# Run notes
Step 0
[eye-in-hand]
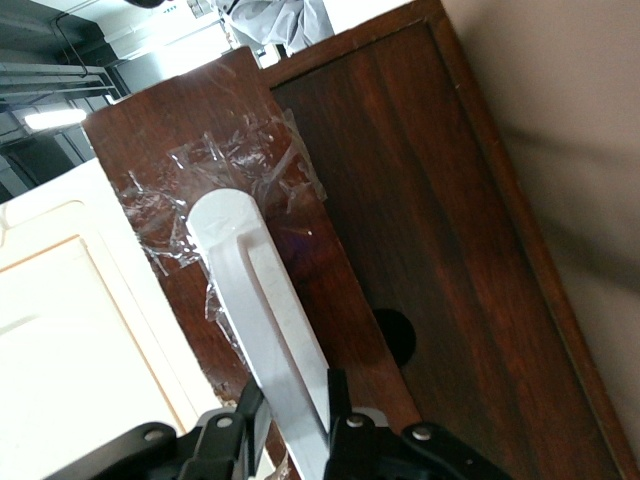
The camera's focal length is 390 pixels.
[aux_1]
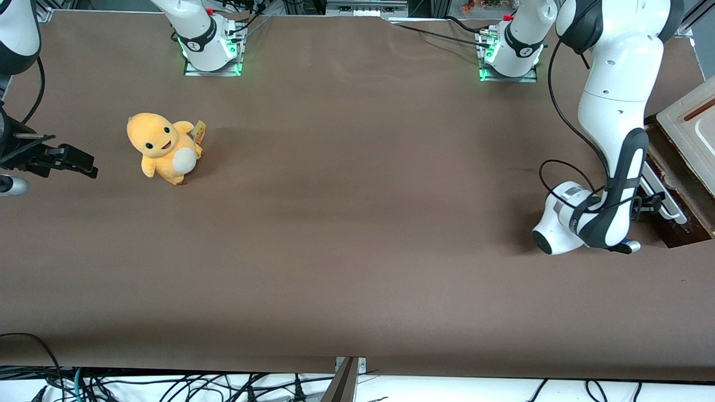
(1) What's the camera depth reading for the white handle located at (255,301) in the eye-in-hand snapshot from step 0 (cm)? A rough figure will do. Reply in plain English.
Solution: Maybe 14 cm.
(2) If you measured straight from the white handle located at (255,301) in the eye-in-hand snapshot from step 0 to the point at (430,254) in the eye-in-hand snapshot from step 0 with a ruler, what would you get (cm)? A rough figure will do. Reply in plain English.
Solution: Looks like 13 cm.
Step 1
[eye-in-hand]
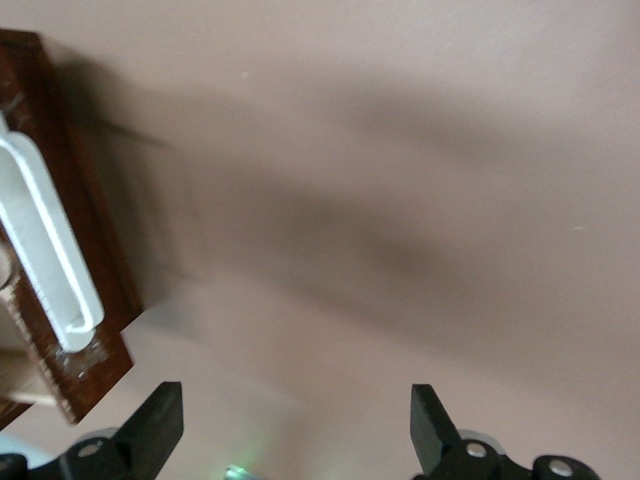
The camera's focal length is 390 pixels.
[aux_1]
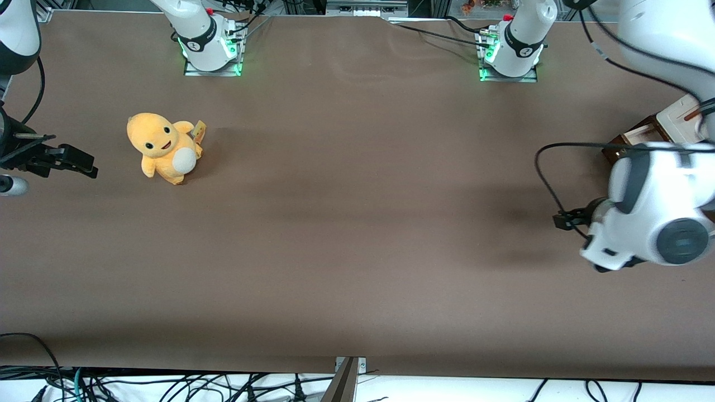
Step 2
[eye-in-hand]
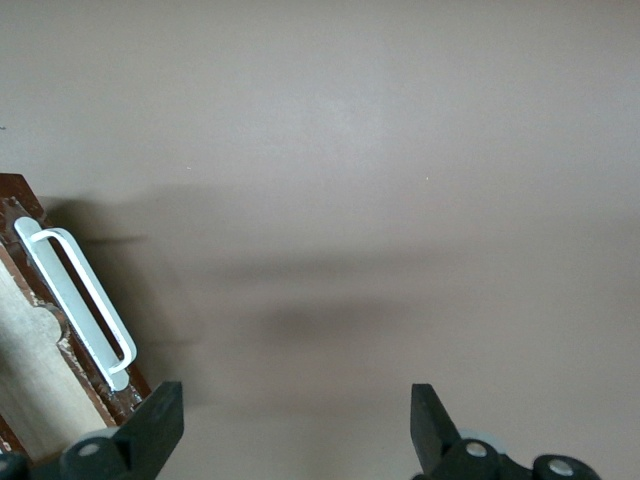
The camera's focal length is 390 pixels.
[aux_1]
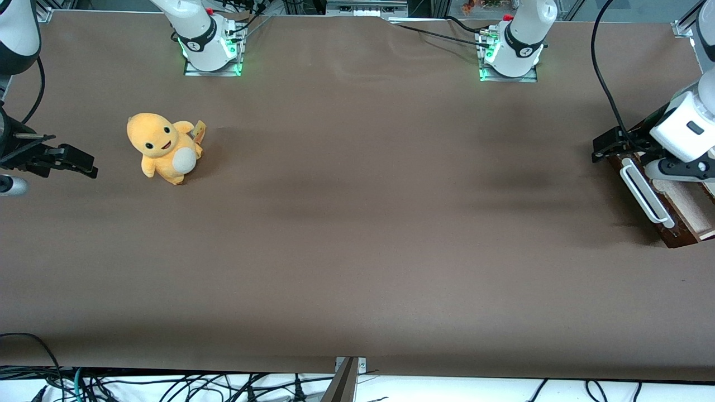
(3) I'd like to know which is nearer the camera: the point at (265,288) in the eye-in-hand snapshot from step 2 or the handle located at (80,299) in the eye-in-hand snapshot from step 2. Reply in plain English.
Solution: The handle located at (80,299) in the eye-in-hand snapshot from step 2 is nearer the lens.
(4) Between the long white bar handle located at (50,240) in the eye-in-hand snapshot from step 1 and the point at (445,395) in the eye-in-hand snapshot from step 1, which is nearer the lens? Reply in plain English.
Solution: The long white bar handle located at (50,240) in the eye-in-hand snapshot from step 1 is in front.
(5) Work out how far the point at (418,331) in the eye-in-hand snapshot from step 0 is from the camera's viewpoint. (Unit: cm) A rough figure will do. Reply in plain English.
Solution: 24 cm, roughly.
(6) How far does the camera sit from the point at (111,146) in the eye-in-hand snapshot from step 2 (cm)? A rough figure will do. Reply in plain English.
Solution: The point at (111,146) in the eye-in-hand snapshot from step 2 sits about 54 cm away.
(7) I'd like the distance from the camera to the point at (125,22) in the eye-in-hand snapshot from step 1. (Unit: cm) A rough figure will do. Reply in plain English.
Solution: Around 37 cm.
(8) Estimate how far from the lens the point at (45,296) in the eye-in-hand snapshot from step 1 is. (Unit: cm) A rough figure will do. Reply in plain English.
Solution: Close to 33 cm.
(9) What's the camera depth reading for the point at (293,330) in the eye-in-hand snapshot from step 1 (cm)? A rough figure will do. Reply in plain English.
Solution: 49 cm.
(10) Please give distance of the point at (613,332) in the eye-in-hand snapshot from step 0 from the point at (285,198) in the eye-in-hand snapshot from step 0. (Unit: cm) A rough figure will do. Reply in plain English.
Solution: About 20 cm, straight-line.
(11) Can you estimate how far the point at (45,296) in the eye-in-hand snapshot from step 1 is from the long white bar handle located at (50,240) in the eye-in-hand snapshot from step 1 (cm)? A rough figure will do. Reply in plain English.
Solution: Best guess: 5 cm.
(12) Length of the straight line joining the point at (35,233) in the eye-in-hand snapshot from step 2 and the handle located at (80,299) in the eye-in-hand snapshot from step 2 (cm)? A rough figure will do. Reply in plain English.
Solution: I get 8 cm.
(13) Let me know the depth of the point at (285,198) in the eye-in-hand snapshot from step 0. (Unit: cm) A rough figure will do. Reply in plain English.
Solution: Roughly 18 cm from the viewpoint.
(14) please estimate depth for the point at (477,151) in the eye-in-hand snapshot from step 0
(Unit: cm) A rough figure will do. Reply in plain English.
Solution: 23 cm.
